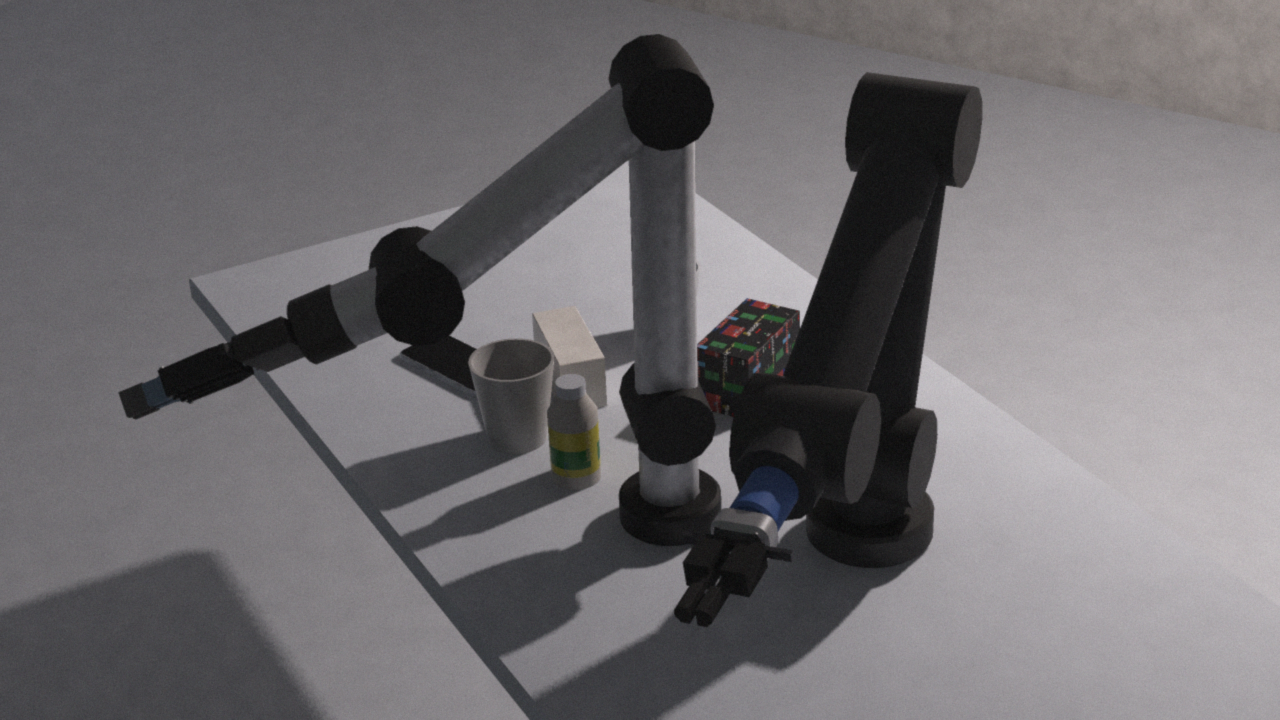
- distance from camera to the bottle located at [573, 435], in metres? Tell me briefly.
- Roughly 2.05 m.
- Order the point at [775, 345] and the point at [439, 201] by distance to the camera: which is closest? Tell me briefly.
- Should be the point at [775, 345].
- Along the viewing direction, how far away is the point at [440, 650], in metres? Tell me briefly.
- I'd say 2.93 m.
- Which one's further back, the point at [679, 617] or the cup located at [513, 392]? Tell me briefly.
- That's the cup located at [513, 392].
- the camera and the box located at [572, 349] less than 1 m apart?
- no
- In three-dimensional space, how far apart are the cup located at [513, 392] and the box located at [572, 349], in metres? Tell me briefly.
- Roughly 0.14 m in a straight line.
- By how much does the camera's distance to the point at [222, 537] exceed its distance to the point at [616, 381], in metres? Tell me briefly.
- 0.93 m, approximately.
